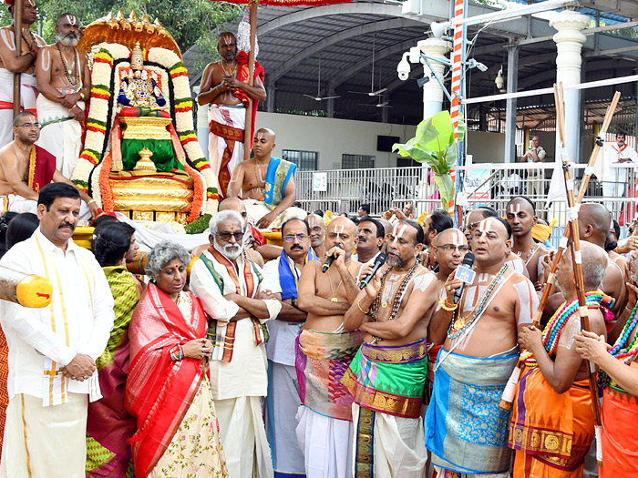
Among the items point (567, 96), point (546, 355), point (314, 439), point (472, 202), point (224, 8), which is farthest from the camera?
point (224, 8)

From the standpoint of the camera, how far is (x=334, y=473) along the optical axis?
529 centimetres

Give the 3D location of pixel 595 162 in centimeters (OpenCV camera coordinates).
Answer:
(121, -34, 387)

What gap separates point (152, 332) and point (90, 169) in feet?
6.14

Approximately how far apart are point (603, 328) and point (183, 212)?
343 cm

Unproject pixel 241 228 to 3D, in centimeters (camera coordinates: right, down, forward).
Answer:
(-46, -7, 538)

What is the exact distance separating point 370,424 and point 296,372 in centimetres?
89

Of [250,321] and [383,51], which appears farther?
[383,51]

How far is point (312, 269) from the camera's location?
17.6 ft

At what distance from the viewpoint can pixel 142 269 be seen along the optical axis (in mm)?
5700

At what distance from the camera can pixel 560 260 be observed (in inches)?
172

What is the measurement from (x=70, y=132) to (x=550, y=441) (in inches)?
162

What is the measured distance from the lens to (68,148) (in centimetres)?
649

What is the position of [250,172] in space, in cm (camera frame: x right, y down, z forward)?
(-57, -55, 735)

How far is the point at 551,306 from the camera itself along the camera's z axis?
15.5 feet

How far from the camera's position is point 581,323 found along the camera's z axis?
4.03 m

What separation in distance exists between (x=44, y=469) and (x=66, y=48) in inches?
140

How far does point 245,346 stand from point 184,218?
4.88ft

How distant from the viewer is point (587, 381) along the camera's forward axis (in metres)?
4.25

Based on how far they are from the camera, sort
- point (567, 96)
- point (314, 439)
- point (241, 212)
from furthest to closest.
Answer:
point (567, 96)
point (241, 212)
point (314, 439)

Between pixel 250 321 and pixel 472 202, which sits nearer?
pixel 250 321

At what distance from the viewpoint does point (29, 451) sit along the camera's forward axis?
14.2 feet

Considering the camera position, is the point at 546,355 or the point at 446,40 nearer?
the point at 546,355
